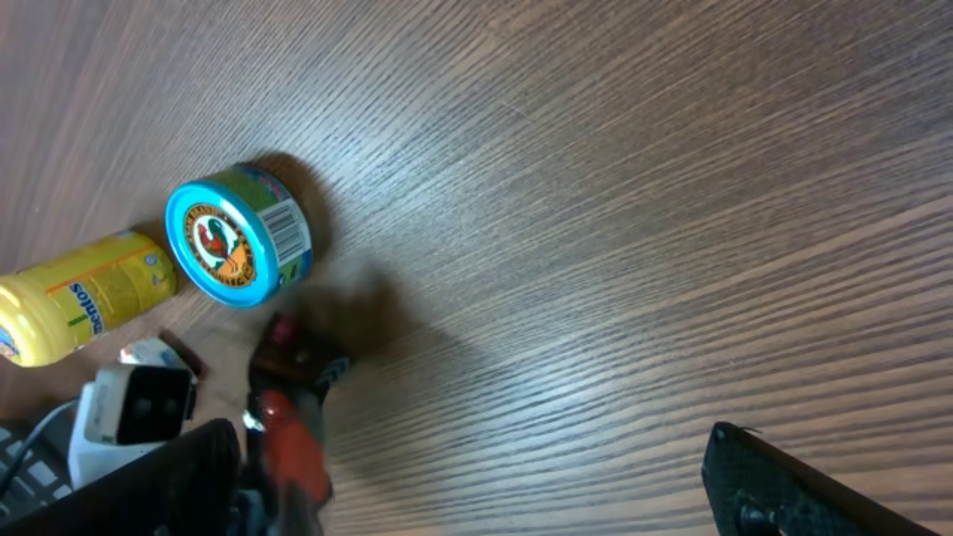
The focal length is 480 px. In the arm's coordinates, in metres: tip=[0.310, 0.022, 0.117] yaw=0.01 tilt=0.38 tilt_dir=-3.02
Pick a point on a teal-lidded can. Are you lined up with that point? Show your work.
Teal-lidded can: at (236, 235)
Going straight down, the gripper lands at: (588, 220)
Error right in the image ≈ -0.169 m
Error up in the image ≈ -0.022 m
Image right, in the arm's axes = (cos(yaw), sin(yaw)) = (cos(0.01), sin(0.01)) = (1.000, 0.010)
Image up, in the arm's axes = (-sin(yaw), cos(yaw)) = (-0.010, 1.000)
Move = error right · image right + error up · image up = -0.169 · (1.000, 0.010) + (-0.022) · (-0.010, 1.000) = (-0.169, -0.024) m
Target = tip + move = (0.310, 0.022) + (-0.169, -0.024) = (0.141, -0.002) m
Distance to move = √((-0.169)² + (-0.024)²) = 0.171 m
Lined up (within 0.02 m)? 0.171 ≥ 0.02, so no
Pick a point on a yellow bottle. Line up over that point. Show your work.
Yellow bottle: at (82, 295)
Going straight down, the gripper lands at: (588, 220)
Error right in the image ≈ -0.276 m
Error up in the image ≈ -0.067 m
Image right, in the arm's axes = (cos(yaw), sin(yaw)) = (cos(0.01), sin(0.01)) = (1.000, 0.010)
Image up, in the arm's axes = (-sin(yaw), cos(yaw)) = (-0.010, 1.000)
Move = error right · image right + error up · image up = -0.276 · (1.000, 0.010) + (-0.067) · (-0.010, 1.000) = (-0.275, -0.070) m
Target = tip + move = (0.310, 0.022) + (-0.275, -0.070) = (0.035, -0.048) m
Distance to move = √((-0.275)² + (-0.070)²) = 0.284 m
Lined up to begin with (within 0.02 m)? 0.284 ≥ 0.02, so no
